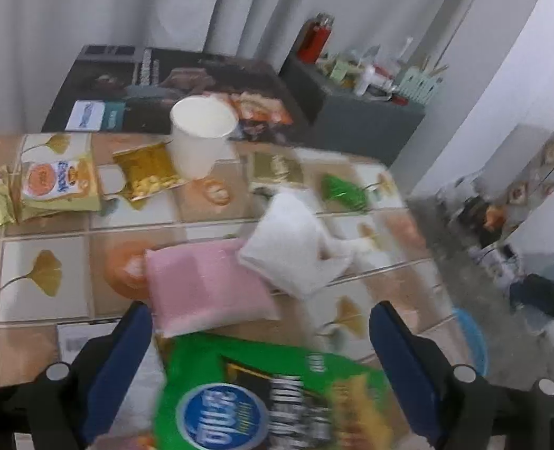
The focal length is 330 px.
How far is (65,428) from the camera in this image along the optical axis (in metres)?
0.049

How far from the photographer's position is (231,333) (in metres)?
0.281

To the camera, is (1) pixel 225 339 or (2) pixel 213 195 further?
(2) pixel 213 195

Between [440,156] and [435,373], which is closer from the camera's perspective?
[435,373]

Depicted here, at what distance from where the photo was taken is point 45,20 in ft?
1.966

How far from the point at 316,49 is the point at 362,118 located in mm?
298

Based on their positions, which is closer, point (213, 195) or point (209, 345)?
point (209, 345)

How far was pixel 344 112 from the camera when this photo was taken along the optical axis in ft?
3.336

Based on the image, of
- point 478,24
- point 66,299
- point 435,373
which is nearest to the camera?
point 435,373

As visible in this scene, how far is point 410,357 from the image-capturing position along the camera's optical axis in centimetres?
8.3

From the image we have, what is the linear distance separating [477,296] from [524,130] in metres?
0.943

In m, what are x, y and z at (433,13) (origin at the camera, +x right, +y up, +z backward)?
(0.718, 0.938, -1.115)

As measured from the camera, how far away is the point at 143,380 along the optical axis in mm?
203

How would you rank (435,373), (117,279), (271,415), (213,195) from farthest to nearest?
1. (213,195)
2. (117,279)
3. (271,415)
4. (435,373)

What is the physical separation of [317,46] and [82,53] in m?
0.777

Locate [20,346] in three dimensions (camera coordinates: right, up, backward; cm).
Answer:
(-20.9, -10.2, -19.4)

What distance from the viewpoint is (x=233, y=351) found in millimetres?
240

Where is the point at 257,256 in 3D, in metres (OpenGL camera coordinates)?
(-0.019, -0.031, -0.315)

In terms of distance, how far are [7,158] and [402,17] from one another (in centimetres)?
142.3

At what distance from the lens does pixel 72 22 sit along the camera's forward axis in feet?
2.113

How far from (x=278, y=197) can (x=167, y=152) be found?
15.4cm

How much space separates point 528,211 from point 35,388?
1.778 metres

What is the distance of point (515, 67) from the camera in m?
0.994
